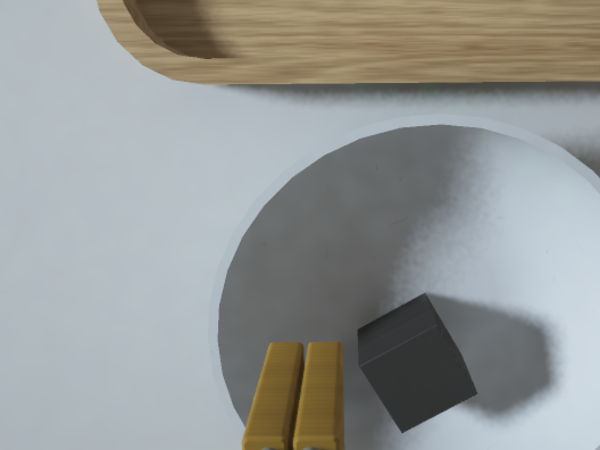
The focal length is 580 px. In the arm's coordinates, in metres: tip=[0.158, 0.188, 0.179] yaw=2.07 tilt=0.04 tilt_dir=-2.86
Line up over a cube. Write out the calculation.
Cube: pixel (414, 364)
Where the gripper would land: (325, 260)
Offset right in the picture ≈ 0.029 m
Offset up in the picture ≈ -0.026 m
Picture right, in the arm's axes = (cos(yaw), sin(yaw)) = (cos(2.07), sin(2.07)) = (-0.479, 0.878)
Picture up, in the arm's axes = (-sin(yaw), cos(yaw)) = (-0.878, -0.479)
Move = offset right · picture right + offset up · picture up = 0.029 · (-0.479, 0.878) + (-0.026) · (-0.878, -0.479) = (0.009, 0.038) m
Goal = tip + move = (0.158, 0.188) + (0.009, 0.038) = (0.167, 0.226) m
Length of the move = √(0.009² + 0.038²) = 0.039 m
Already lined up (within 0.02 m)? 0.039 ≥ 0.02, so no
